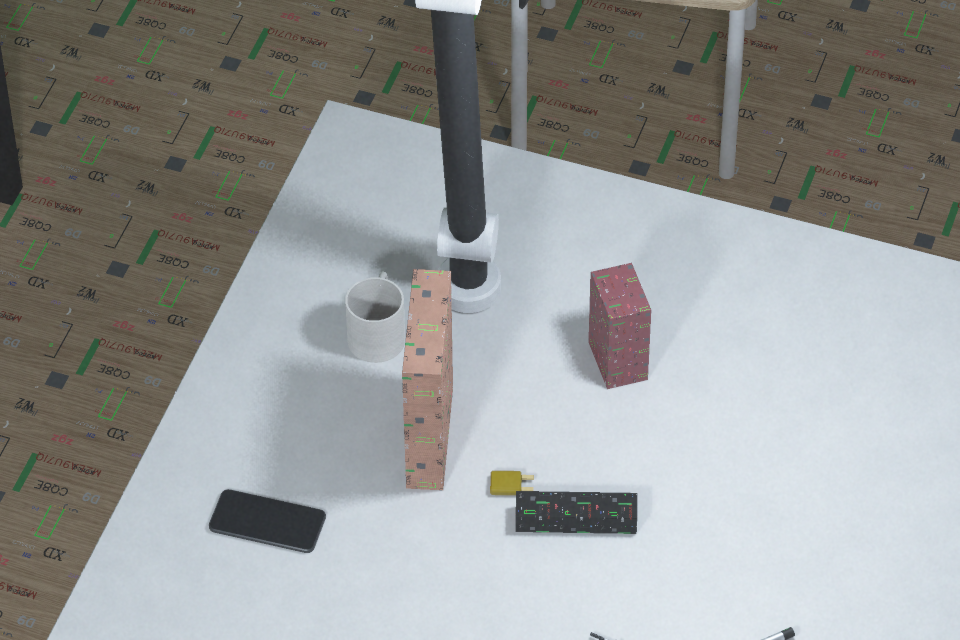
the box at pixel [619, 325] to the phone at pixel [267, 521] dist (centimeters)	58
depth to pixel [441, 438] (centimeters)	502
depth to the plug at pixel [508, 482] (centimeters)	510
